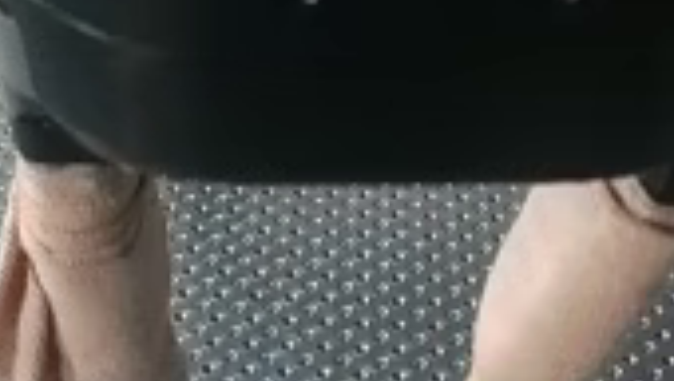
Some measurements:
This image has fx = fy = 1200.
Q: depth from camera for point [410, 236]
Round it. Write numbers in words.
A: twenty-eight inches
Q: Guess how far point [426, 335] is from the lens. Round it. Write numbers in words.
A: twenty-six inches
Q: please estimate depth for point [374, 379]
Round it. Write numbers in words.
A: twenty-five inches
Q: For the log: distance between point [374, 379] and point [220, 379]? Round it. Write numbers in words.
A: three inches
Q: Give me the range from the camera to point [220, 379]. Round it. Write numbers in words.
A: twenty-five inches
